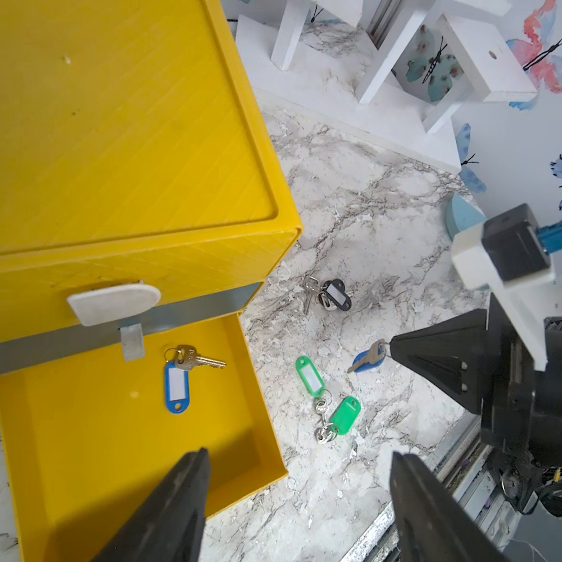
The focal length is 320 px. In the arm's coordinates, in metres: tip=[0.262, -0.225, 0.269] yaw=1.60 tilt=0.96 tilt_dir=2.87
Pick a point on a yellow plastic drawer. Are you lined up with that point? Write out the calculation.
Yellow plastic drawer: pixel (95, 439)
Where the gripper would land if it went straight down: (198, 448)
Gap right in the picture ≈ -0.090 m
Gap up in the picture ≈ 0.008 m
Picture right, in the arm's axes = (cos(yaw), sin(yaw)) = (cos(1.60), sin(1.60)) = (-0.029, 1.000)
Picture up, in the arm's axes = (-sin(yaw), cos(yaw)) = (-1.000, -0.029)
Move = gap right * picture right + gap up * picture up = -0.090 * (-0.029, 1.000) + 0.008 * (-1.000, -0.029) = (-0.005, -0.090) m
Goal = tip + move = (0.262, -0.225) + (-0.005, -0.090) = (0.257, -0.315) m
Length of the move = sqrt((-0.005)^2 + (-0.090)^2) = 0.090 m
Lined up (within 0.02 m)? 0.090 >= 0.02, so no
